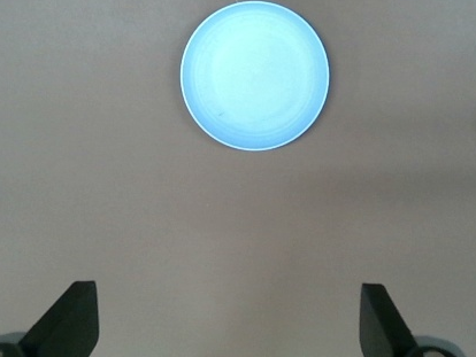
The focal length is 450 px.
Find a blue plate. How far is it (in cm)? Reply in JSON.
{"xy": [254, 62], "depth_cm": 61.4}
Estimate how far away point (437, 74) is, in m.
0.62
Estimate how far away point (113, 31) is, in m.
0.61
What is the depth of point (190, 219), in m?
0.66
